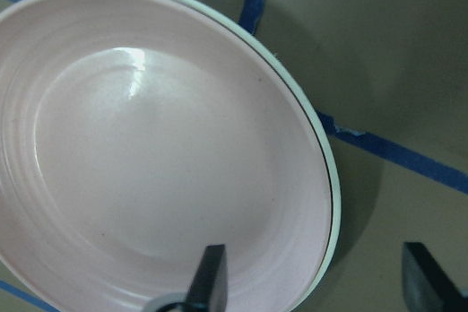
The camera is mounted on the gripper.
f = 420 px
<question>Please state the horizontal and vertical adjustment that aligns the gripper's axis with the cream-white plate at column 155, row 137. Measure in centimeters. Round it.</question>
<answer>8 centimeters left and 4 centimeters up</answer>
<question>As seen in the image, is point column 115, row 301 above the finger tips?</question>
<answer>no</answer>
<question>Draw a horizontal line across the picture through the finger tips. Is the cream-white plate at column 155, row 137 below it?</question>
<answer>no</answer>
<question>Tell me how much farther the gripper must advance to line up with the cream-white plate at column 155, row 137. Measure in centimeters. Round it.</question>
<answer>7 centimeters</answer>
